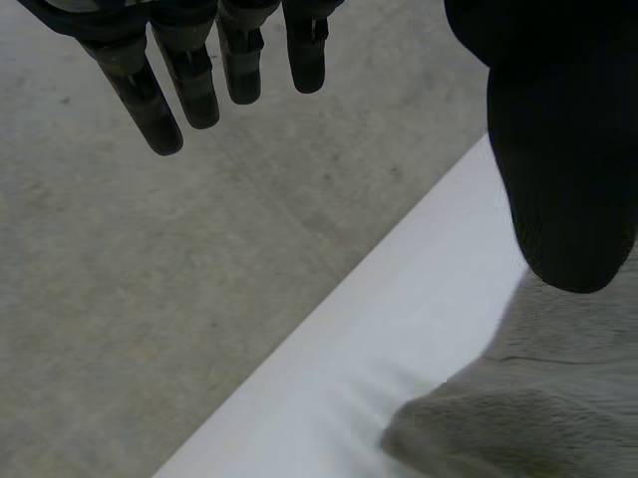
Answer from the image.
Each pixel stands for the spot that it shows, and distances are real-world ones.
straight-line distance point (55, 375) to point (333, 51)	681 mm
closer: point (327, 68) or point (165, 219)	Point (165, 219)
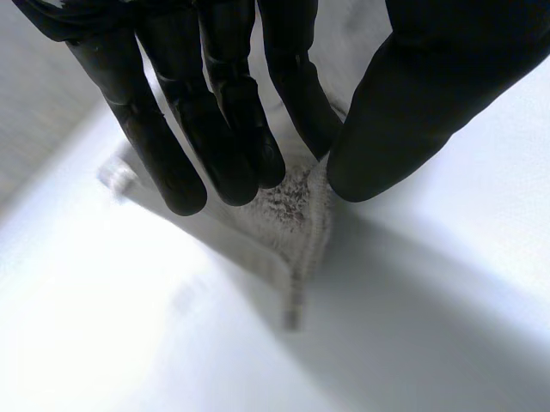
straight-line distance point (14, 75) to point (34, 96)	40 mm
